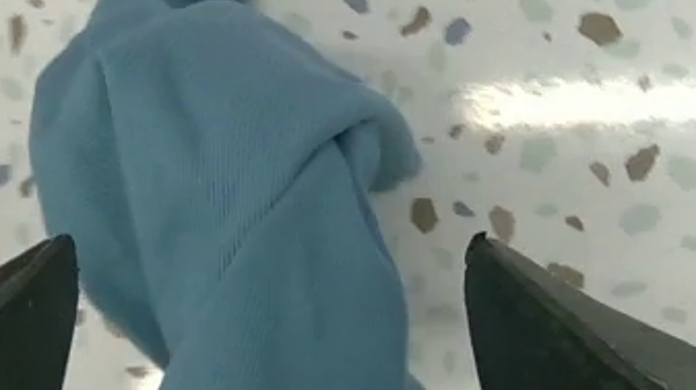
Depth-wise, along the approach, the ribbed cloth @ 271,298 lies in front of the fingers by 0.037 meters.
